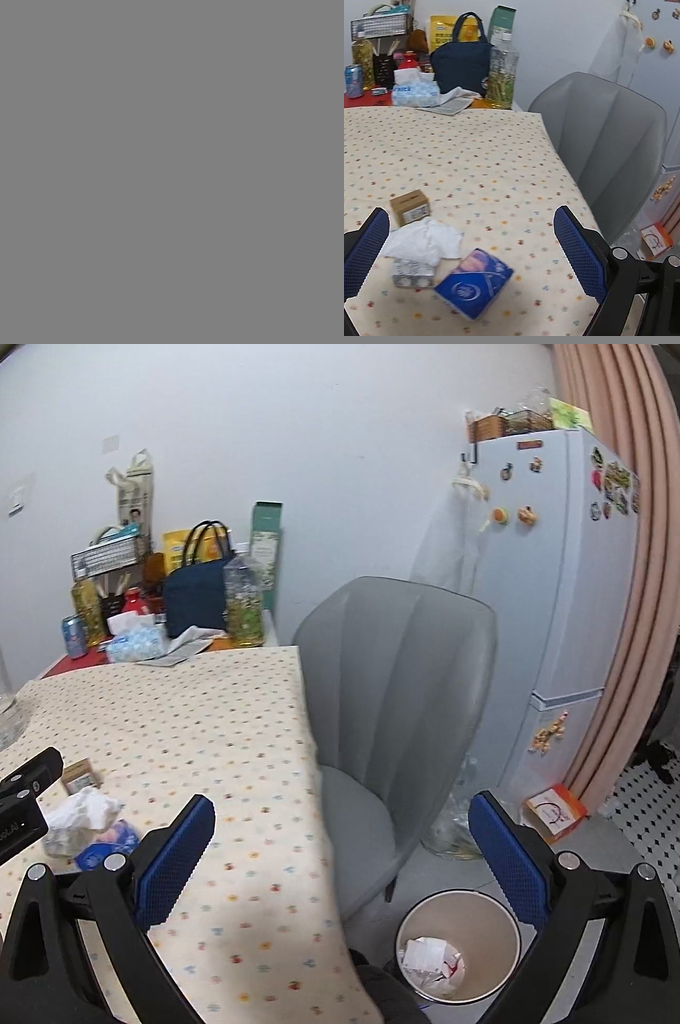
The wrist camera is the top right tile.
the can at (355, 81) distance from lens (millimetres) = 543
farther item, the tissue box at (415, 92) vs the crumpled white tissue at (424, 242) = tissue box
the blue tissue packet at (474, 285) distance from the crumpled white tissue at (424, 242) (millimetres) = 76
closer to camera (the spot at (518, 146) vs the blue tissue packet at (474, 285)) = blue tissue packet at (474, 285)
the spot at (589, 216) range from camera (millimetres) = 343
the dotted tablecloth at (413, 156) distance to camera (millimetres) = 377
